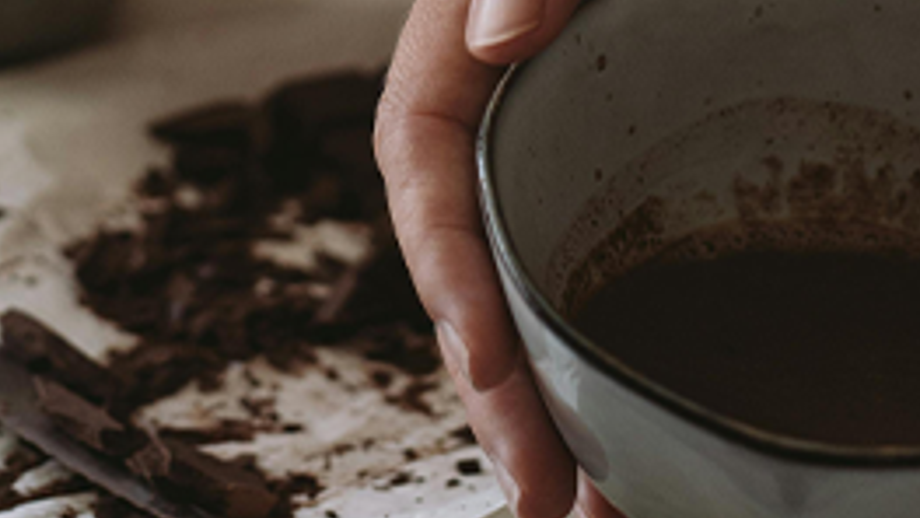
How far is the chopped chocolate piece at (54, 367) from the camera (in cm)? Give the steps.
Edges: (0, 320), (124, 408)
Real span ~ 2.5 cm
Apparent span = sqrt((124 - 0)**2 + (408 - 320)**2) = 152 px
Focal length ~ 3320 px
Depth = focal length * real span / apparent span = 3320 * 2.5 / 152 = 54.6 cm
